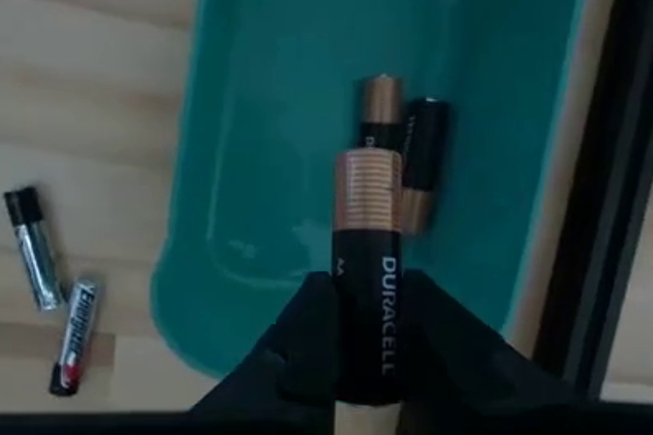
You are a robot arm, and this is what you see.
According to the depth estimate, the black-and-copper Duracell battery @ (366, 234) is 10.1 cm from the camera.
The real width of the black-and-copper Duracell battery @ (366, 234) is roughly 1.2 cm.
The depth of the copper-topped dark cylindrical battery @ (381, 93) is 19.0 cm.
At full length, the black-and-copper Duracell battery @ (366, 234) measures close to 4.7 cm.
